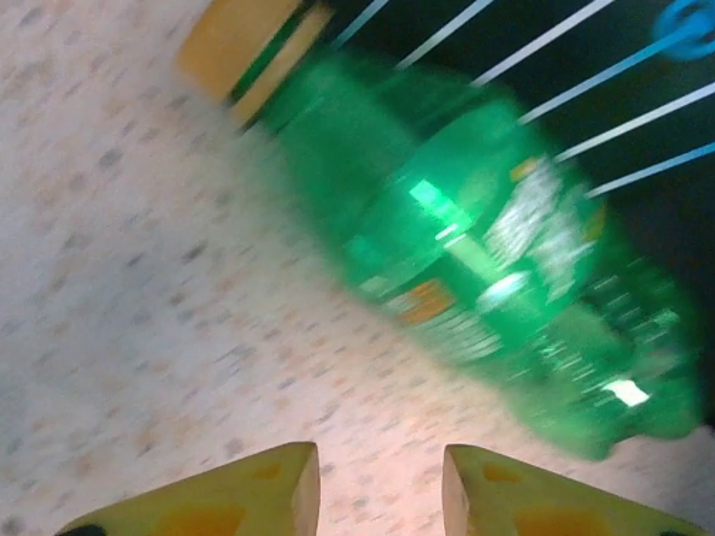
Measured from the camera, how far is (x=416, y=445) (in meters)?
0.160

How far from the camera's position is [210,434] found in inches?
5.01

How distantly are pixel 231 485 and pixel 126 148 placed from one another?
8.9 cm

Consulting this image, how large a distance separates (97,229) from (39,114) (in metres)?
0.028

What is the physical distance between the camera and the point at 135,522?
0.213ft

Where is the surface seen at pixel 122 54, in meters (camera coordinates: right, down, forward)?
(-0.057, -0.052, 0.135)

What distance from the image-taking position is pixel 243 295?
0.139 m

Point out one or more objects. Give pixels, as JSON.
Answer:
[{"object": "green plastic bottle", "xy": [473, 246]}]

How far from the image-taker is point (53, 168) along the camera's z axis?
0.120 metres

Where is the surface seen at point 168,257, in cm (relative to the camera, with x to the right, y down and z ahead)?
(-4.4, -0.2, 13.1)

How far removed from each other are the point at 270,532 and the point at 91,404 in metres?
0.069

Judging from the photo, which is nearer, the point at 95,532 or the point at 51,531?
the point at 95,532

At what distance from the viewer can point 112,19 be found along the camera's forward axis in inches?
5.32

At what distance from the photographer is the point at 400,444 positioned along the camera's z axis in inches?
6.18

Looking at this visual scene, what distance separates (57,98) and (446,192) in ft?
0.290

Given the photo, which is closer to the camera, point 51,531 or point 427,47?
point 51,531

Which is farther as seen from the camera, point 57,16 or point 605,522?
point 57,16

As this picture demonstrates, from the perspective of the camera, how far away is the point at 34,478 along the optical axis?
107 mm
